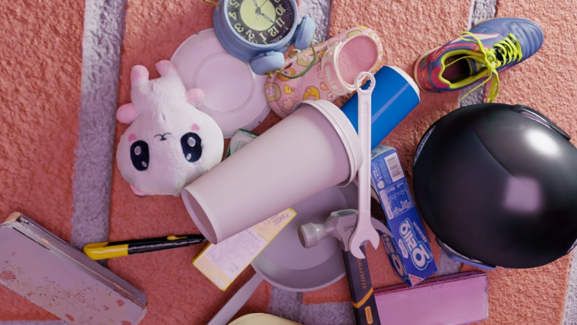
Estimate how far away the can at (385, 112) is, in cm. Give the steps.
Opposite edges: (355, 130), (409, 76)
Real size across the line of sight ≈ 11.5 cm
Apparent size = √((409 − 355)² + (130 − 76)²) = 76 px
Focal length ≈ 640 px
Distance from the camera = focal length × real size / apparent size = 640 × 11.5 / 76 = 96.8 cm
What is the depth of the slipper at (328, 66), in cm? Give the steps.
Opposite edges: (266, 99), (382, 45)
Real size across the line of sight ≈ 18.5 cm
Apparent size = √((382 − 266)² + (99 − 45)²) = 128 px
Distance from the camera = focal length × real size / apparent size = 640 × 18.5 / 128 = 92.5 cm
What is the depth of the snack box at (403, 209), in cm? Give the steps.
Opposite edges: (372, 150), (421, 281)
Real size across the line of sight ≈ 22.3 cm
Apparent size = √((421 − 372)² + (281 − 150)²) = 140 px
Distance from the camera = focal length × real size / apparent size = 640 × 22.3 / 140 = 101.9 cm
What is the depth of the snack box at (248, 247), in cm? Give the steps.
Opposite edges: (289, 208), (216, 286)
Real size across the line of sight ≈ 15.1 cm
Apparent size = √((289 − 216)² + (286 − 208)²) = 107 px
Distance from the camera = focal length × real size / apparent size = 640 × 15.1 / 107 = 90.3 cm
